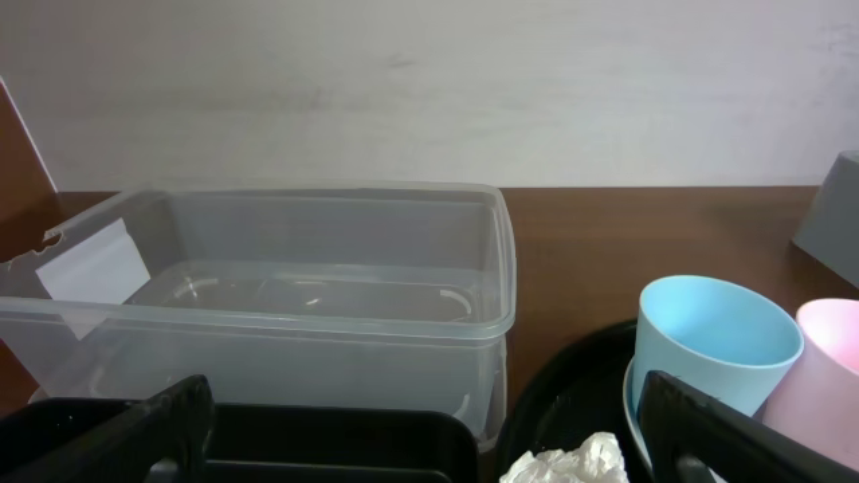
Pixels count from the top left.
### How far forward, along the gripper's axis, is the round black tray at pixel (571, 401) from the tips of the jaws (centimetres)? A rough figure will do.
About 15 centimetres along the axis.

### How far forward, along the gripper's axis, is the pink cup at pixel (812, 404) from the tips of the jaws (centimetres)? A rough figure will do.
About 9 centimetres along the axis.

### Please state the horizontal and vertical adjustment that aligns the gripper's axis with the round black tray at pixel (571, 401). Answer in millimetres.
To center the round black tray at pixel (571, 401) on the tool axis, the gripper moves 97 millimetres right and 157 millimetres down.

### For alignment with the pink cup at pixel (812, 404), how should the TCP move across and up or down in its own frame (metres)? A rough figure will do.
To line the gripper up with the pink cup at pixel (812, 404) in its own frame, it should move 0.20 metres right and 0.10 metres down.

